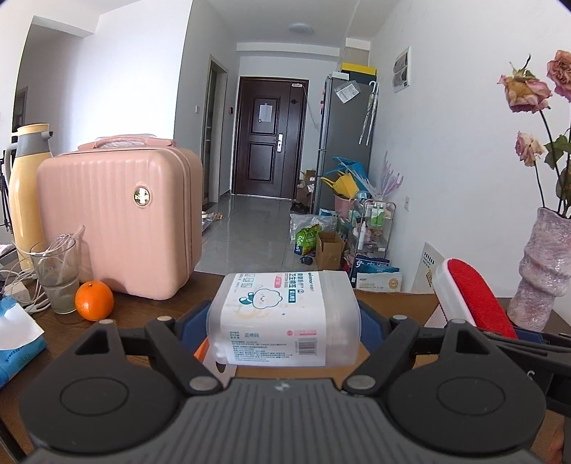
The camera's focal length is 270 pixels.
Input: Kindly provide the distance between the lint brush at (472,297) and the spot at pixel (427,85). (in m) Format: JSON
Output: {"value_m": 1.72}
Input: What's the distance between the pink suitcase at (123,222) and the spot at pixel (366,300)? (in m) Format: JSON
Output: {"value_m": 0.37}
Input: How big is the depth gap between the pink suitcase at (123,222) and the lint brush at (472,297)? (in m) Format: JSON
Output: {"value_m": 0.18}
Input: What's nearer the camera in this picture, the spot at pixel (134,181) or the spot at pixel (427,85)? Format: JSON
Output: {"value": "spot at pixel (134,181)"}
